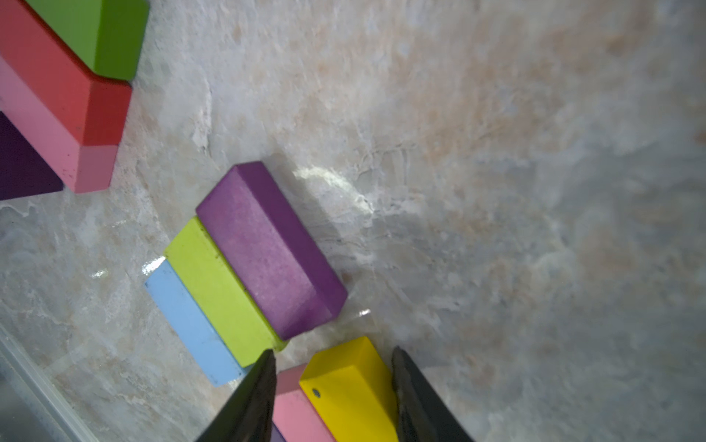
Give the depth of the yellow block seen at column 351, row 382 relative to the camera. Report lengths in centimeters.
It's about 8.9 centimetres away.
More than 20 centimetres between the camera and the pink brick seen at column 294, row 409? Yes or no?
No
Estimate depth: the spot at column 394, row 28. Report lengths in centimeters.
6.7 centimetres from the camera.
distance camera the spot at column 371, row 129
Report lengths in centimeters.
Estimated at 7.7 centimetres.
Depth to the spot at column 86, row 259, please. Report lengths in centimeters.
It's 16.5 centimetres away.
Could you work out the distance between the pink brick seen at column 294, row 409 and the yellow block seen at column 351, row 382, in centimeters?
Approximately 3.5 centimetres.
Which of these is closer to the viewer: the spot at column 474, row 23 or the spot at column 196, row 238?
Looks like the spot at column 474, row 23.
